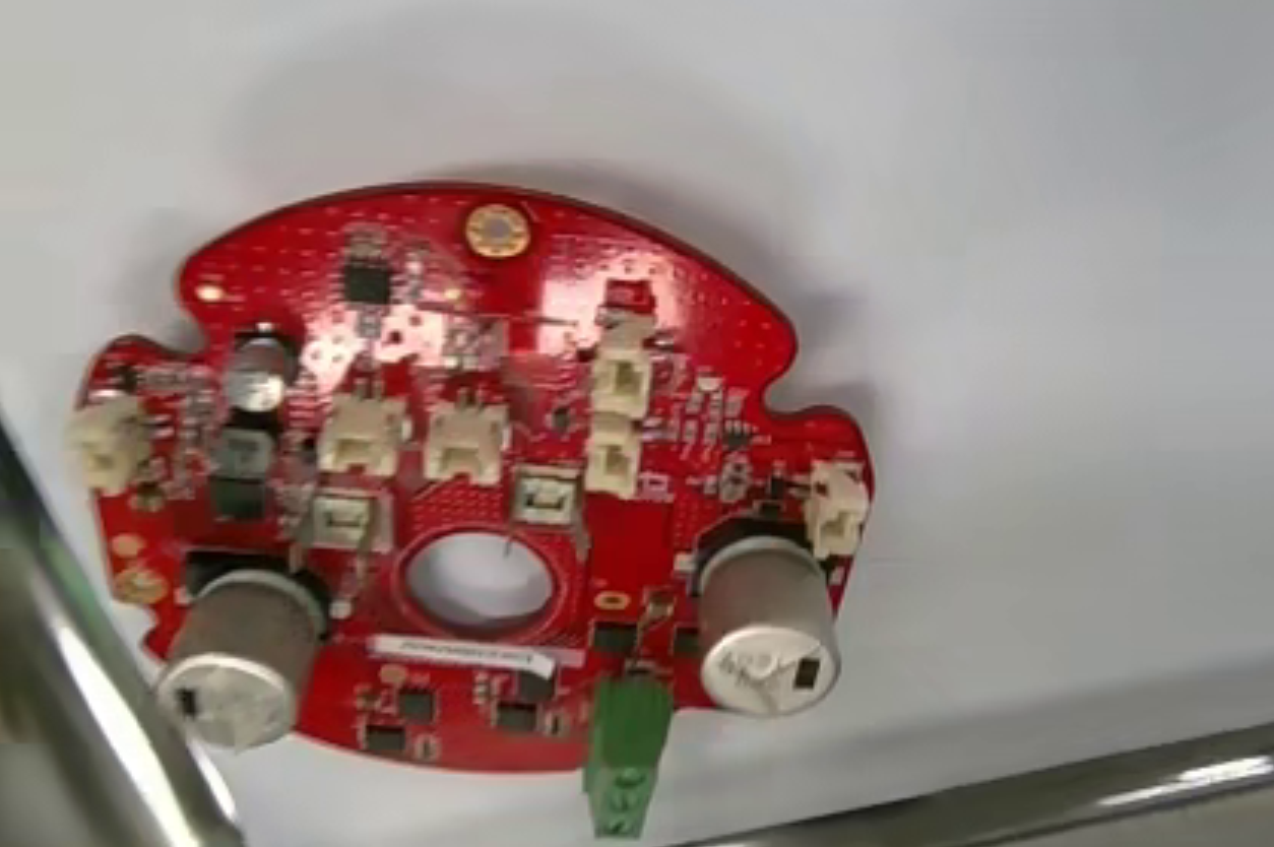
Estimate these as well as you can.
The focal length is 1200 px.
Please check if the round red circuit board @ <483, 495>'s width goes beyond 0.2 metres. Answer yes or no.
no
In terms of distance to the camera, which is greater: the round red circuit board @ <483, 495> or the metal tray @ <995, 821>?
metal tray
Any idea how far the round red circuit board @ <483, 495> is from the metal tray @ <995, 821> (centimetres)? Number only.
9.0
